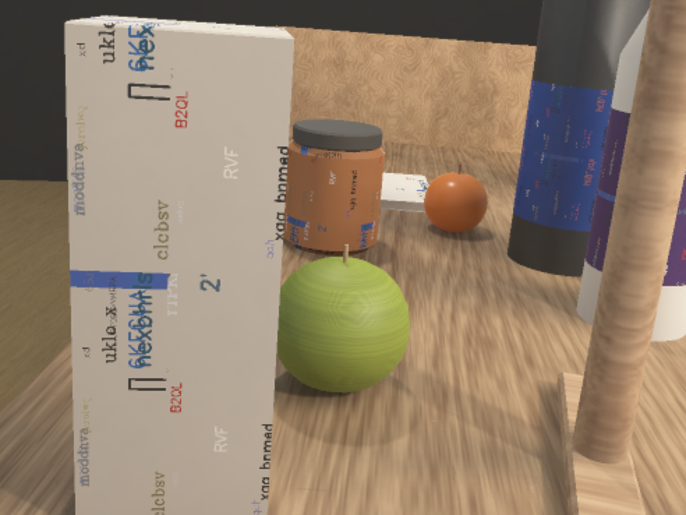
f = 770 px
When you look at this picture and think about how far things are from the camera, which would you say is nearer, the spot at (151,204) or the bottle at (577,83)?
the spot at (151,204)
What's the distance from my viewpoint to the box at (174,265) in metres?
0.276 m
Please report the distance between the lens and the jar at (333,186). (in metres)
0.626 m
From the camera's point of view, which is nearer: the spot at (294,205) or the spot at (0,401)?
the spot at (294,205)
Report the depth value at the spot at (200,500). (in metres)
0.308 m
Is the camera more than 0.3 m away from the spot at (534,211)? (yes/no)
yes
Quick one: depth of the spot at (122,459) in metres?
0.299 m
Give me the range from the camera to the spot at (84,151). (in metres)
0.259 m
